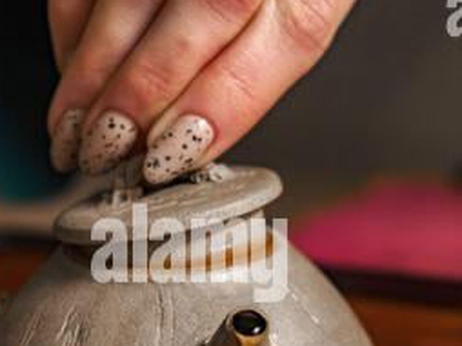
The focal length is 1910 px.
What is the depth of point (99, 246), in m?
0.430
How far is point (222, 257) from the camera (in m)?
0.429
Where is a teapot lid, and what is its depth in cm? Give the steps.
Position in the image: (170, 199)
Edges: (57, 217), (281, 183)
Apparent size = √((281 − 57)² + (217 − 183)²) = 227 px
True size ≈ 5.1 cm
Distance = focal length × true size ÷ apparent size = 1910 × 5.1 ÷ 227 = 42.9 cm
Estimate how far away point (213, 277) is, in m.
0.427
